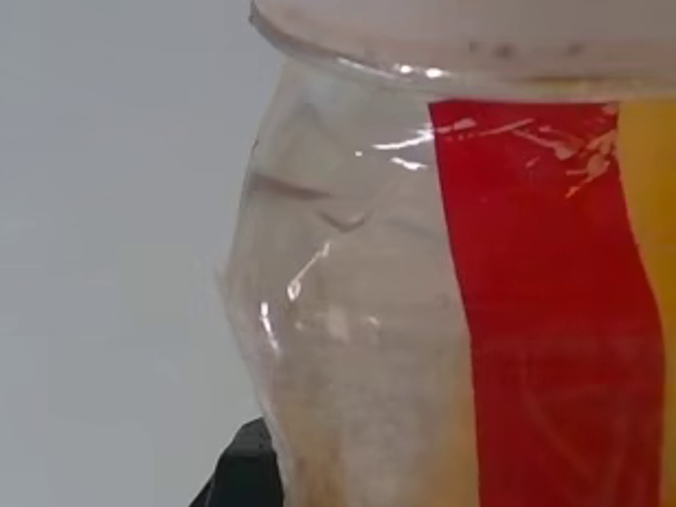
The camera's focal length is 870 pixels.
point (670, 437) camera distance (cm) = 5
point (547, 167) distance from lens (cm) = 6
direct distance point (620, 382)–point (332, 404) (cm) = 2
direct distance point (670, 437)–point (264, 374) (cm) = 3
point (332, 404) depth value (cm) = 6
